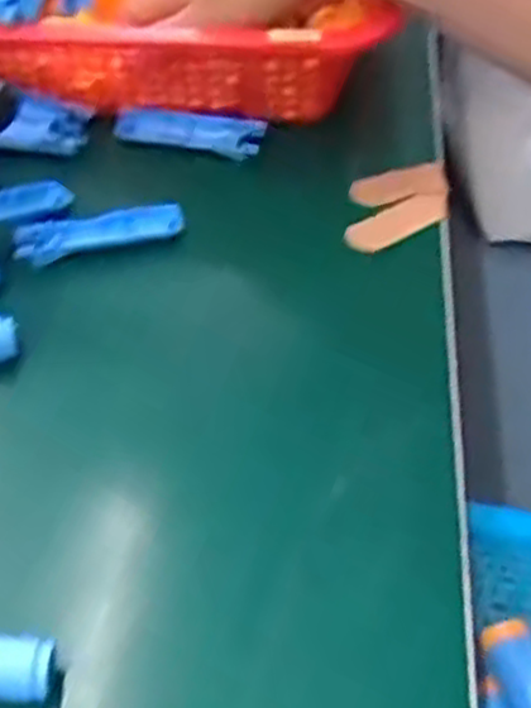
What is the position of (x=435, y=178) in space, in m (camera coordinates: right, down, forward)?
(0.082, -0.086, 0.454)

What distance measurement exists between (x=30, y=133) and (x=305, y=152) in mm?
145

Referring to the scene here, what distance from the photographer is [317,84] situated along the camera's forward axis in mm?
453

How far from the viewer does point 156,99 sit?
456 mm

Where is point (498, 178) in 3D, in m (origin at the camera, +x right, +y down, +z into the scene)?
(0.342, -0.261, 1.393)

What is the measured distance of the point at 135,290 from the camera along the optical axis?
1.437ft

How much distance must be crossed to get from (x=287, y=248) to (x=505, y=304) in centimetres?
90.3

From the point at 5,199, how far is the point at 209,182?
0.104 meters

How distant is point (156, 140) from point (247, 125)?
0.048 metres

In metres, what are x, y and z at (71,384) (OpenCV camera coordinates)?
(-0.096, 0.015, 0.444)

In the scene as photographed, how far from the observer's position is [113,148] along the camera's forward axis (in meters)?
0.472

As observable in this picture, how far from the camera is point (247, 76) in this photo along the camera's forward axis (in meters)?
0.446

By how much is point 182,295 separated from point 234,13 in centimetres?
13.2

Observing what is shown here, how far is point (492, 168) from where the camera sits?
54.34 inches

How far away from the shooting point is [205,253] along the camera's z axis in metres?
0.435

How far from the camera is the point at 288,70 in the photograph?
0.441 metres

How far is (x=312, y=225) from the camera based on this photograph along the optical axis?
44.3 centimetres

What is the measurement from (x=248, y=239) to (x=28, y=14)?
5.99 inches
